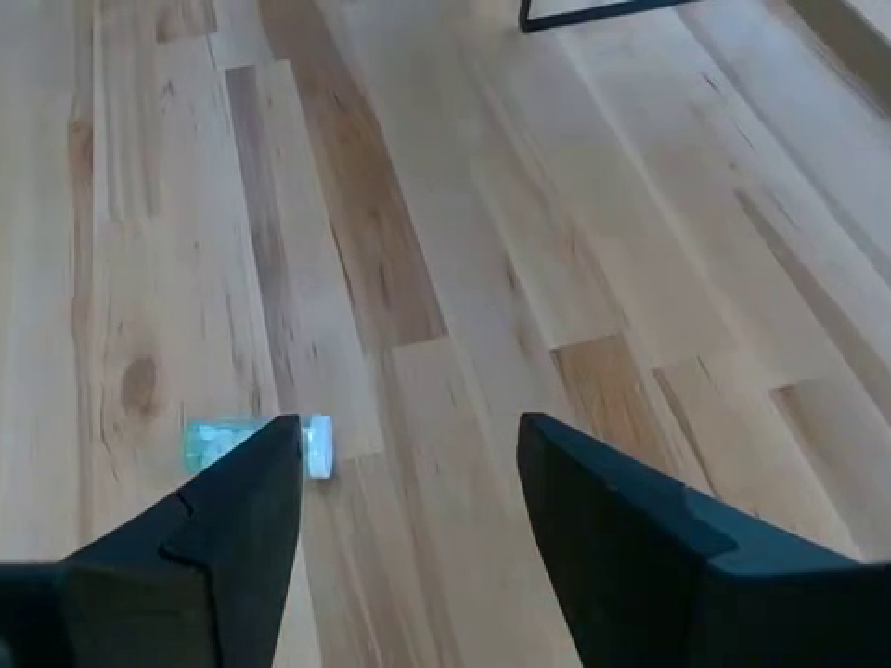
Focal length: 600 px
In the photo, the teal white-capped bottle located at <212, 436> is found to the left of the gripper.
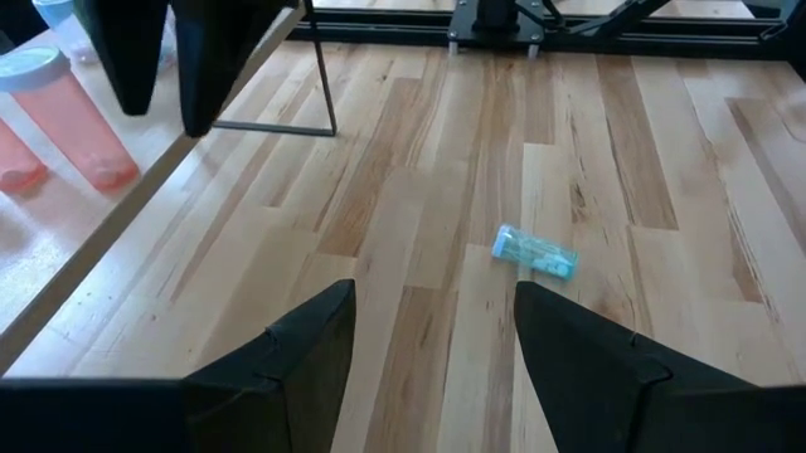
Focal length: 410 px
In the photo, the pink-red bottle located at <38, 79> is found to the left of the gripper.
